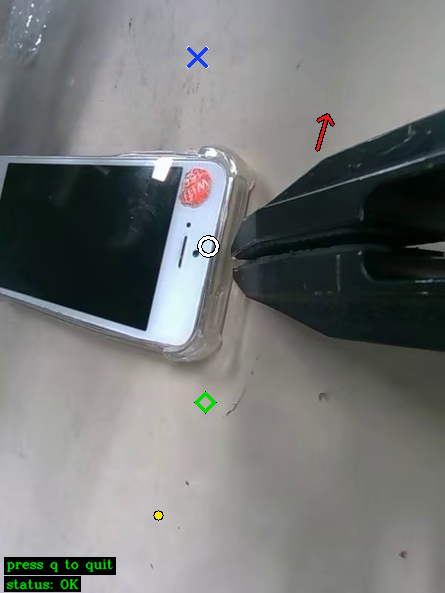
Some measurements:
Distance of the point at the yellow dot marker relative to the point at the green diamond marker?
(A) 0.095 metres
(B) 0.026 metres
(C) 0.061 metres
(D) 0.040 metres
(D)
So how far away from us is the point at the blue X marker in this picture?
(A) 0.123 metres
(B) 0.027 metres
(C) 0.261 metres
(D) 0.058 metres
(A)
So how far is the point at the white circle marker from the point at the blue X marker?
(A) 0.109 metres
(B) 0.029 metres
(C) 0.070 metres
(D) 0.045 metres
(C)
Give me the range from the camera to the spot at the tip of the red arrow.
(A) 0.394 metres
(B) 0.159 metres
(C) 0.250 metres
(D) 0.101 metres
(D)
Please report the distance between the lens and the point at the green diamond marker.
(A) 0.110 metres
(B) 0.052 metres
(A)
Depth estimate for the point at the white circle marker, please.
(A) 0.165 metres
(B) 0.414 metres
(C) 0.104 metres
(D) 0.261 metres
(C)
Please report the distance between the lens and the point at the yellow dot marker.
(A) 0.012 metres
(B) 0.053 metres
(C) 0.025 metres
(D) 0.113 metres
(D)
